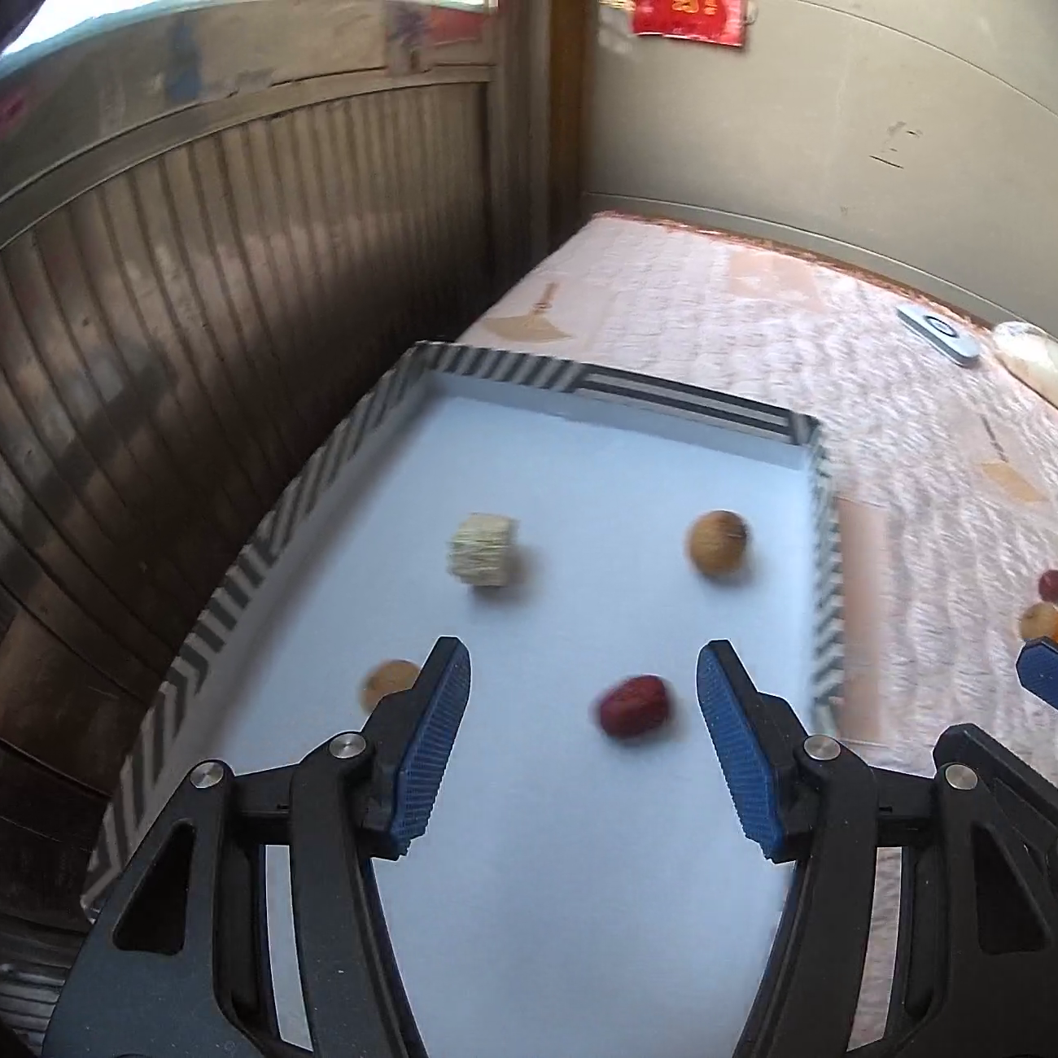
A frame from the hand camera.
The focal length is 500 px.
Judging by the image, how wide do you think the brown round fruit at [716, 544] is? 2.5 cm
What's the distance to the brown round fruit at [716, 544] from the camera position? 19.2 cm
Which has the lower depth value, the tray at [393, 424] or the red date at [631, 706]? the red date
